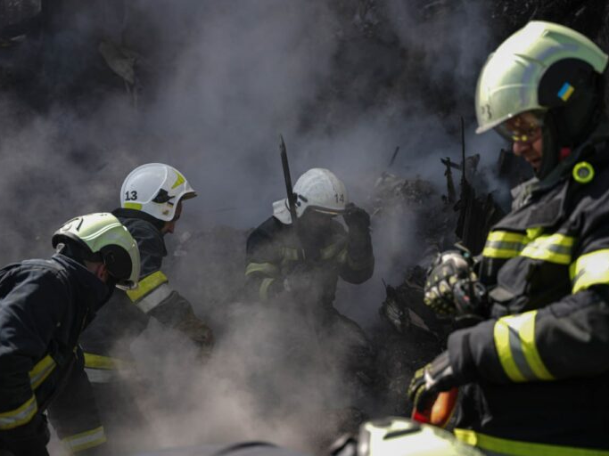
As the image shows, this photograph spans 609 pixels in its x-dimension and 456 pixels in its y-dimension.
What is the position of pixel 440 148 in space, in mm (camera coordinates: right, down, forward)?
(1967, -1158, 9170)

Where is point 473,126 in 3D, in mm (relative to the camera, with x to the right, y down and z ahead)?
(2456, -1475, 9200)

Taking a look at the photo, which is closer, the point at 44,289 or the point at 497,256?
the point at 497,256

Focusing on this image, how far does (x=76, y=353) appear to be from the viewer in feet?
14.7

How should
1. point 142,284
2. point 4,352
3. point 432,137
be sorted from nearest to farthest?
1. point 4,352
2. point 142,284
3. point 432,137

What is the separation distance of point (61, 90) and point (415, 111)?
5.85m

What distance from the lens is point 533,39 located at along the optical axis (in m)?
2.37

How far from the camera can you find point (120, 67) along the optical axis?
1062cm

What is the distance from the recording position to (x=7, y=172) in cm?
1018

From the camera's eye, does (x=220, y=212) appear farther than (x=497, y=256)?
Yes

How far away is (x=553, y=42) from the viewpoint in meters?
2.34

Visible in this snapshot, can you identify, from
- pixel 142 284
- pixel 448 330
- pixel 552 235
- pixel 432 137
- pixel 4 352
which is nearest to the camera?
pixel 552 235

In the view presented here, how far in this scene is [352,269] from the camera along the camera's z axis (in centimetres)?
729

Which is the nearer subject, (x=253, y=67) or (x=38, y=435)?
(x=38, y=435)

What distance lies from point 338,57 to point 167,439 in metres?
6.61

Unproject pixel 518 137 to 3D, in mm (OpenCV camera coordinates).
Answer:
(848, -358, 2497)

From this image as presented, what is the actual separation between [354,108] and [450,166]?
2473mm

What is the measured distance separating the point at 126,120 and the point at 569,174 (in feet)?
31.2

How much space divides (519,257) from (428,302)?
535 mm

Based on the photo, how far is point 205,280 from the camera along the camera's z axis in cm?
921

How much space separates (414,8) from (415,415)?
7921 millimetres

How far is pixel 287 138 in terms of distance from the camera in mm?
10225

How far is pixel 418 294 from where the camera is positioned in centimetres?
701
